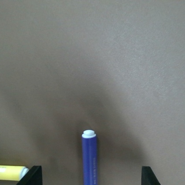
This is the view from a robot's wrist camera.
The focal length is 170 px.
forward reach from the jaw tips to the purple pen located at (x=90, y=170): 1.8 cm
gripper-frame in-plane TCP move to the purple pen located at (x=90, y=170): 0.3 cm to the left, then 0.9 cm down
